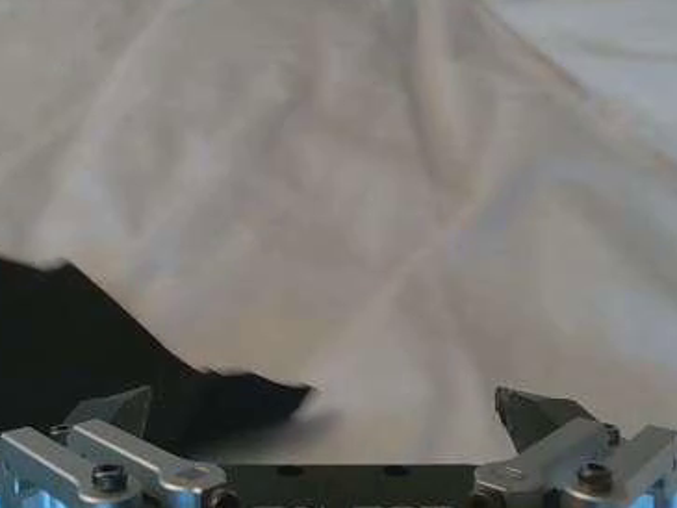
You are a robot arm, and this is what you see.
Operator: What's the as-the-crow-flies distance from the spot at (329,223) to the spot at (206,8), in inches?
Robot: 17.4 in
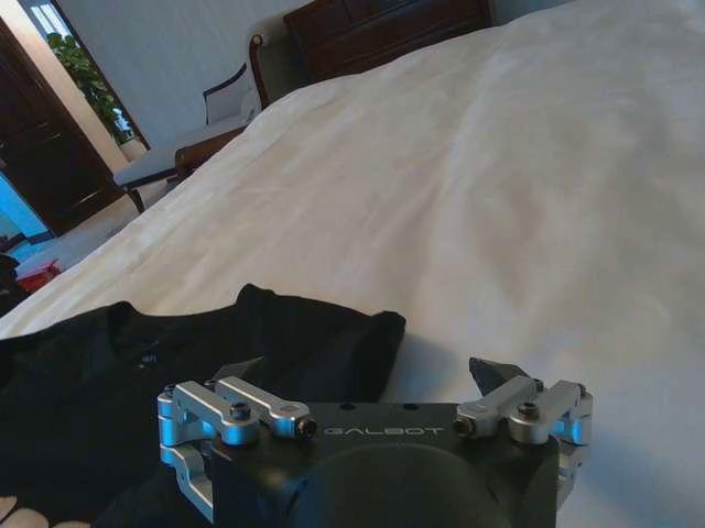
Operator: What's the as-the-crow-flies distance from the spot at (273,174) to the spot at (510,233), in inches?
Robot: 17.3 in
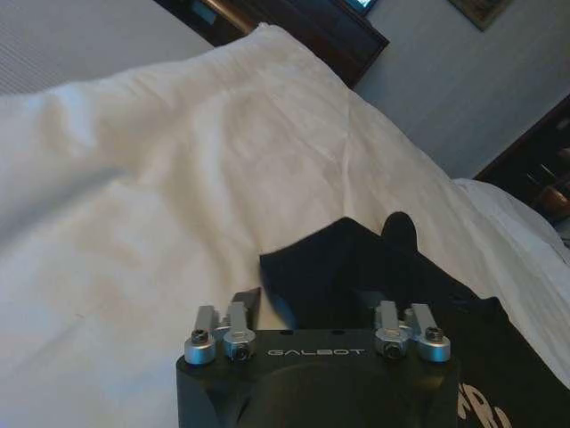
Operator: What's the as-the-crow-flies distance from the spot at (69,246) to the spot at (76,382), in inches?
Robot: 2.7 in
